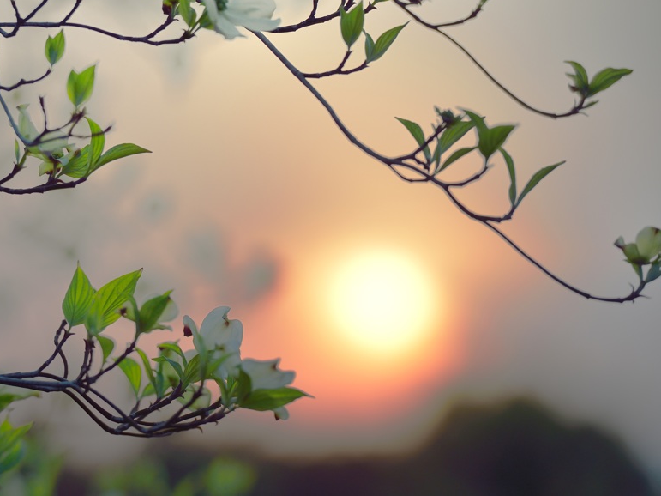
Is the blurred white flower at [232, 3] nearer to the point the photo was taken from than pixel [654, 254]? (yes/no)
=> Yes.
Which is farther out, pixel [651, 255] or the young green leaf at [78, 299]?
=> Pixel [651, 255].
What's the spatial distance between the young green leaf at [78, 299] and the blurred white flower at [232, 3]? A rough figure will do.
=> 211 mm.
